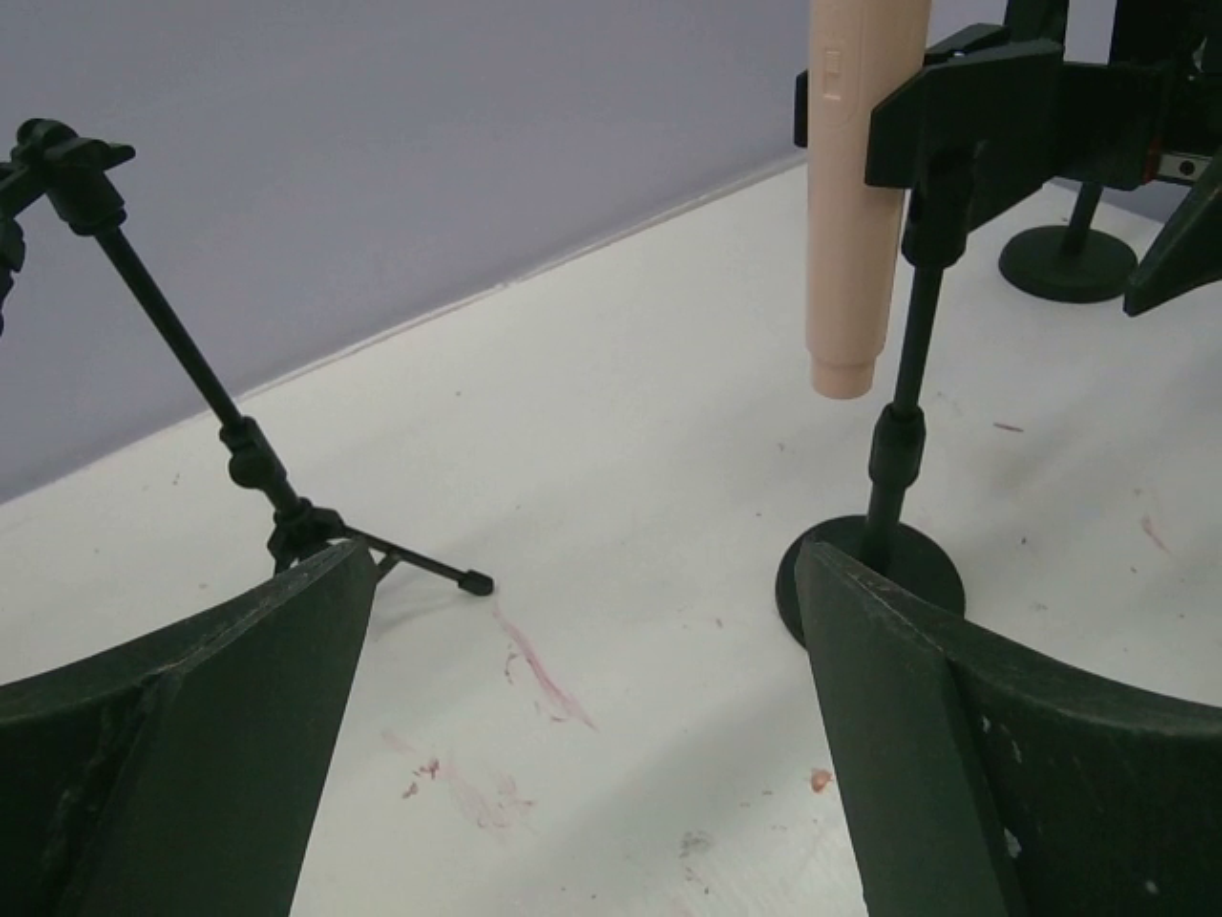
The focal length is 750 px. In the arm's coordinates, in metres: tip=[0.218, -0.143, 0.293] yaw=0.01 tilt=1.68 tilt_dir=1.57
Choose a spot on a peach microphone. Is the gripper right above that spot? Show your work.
Peach microphone: at (854, 211)
Spot straight below the gripper: below the picture
Error right in the picture ≈ 0.085 m
Error up in the picture ≈ 0.143 m
Picture right, in the arm's axes = (cos(yaw), sin(yaw)) = (cos(0.01), sin(0.01)) = (1.000, 0.010)
Picture up, in the arm's axes = (-sin(yaw), cos(yaw)) = (-0.010, 1.000)
Move = error right × picture right + error up × picture up = 0.085 × (1.000, 0.010) + 0.143 × (-0.010, 1.000) = (0.084, 0.144) m
New position = tip + move = (0.218, -0.143) + (0.084, 0.144) = (0.302, 0.001) m
Distance to move = √(0.084² + 0.144²) = 0.167 m
Lined up (within 0.02 m)? 0.167 ≥ 0.02, so no
